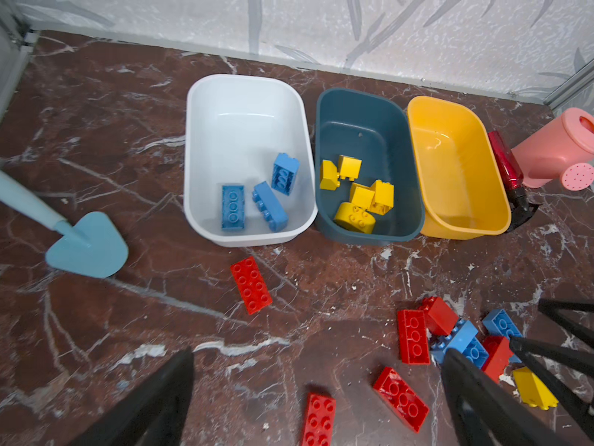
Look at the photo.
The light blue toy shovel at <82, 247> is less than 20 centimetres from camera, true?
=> No
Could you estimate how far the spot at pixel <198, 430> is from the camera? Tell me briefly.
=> In this image, the depth of the spot at pixel <198, 430> is roughly 28.2 centimetres.
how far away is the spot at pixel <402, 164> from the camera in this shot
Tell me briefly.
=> Relative to the camera, the spot at pixel <402, 164> sits at a depth of 40.4 centimetres.
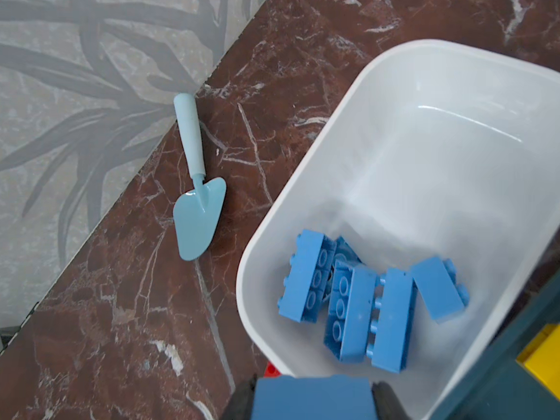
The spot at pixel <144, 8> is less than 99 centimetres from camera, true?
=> Yes
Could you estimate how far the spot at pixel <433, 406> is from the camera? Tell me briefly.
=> In this image, the depth of the spot at pixel <433, 406> is roughly 16.8 centimetres.
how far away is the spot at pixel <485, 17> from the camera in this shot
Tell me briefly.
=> Relative to the camera, the spot at pixel <485, 17> sits at a depth of 28.9 centimetres.
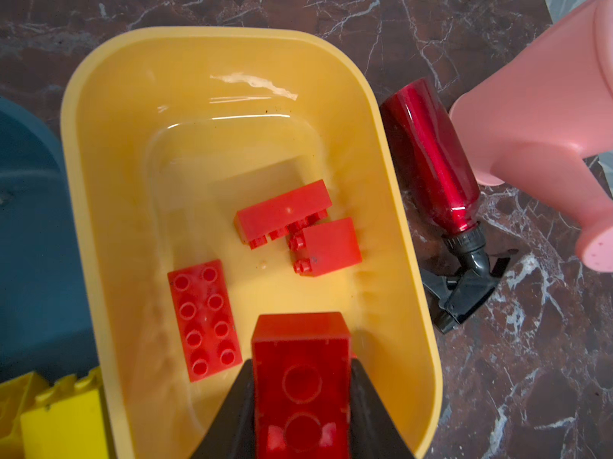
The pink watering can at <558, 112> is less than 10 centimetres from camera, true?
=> No
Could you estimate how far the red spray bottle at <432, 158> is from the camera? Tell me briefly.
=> In this image, the depth of the red spray bottle at <432, 158> is roughly 20.5 centimetres.
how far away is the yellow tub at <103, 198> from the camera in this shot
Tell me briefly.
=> Relative to the camera, the yellow tub at <103, 198> sits at a depth of 12.1 centimetres.
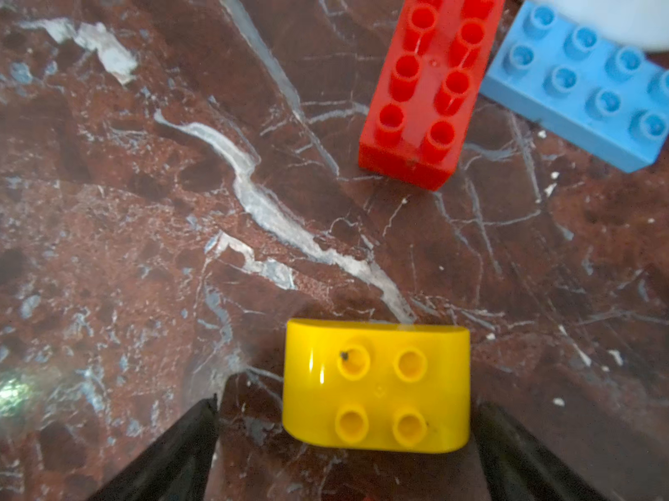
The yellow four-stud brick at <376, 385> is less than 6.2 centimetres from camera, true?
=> No
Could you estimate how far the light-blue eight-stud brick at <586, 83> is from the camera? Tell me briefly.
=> In this image, the depth of the light-blue eight-stud brick at <586, 83> is roughly 9.8 centimetres.
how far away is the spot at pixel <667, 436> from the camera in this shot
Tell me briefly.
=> Relative to the camera, the spot at pixel <667, 436> sits at a depth of 9.3 centimetres.
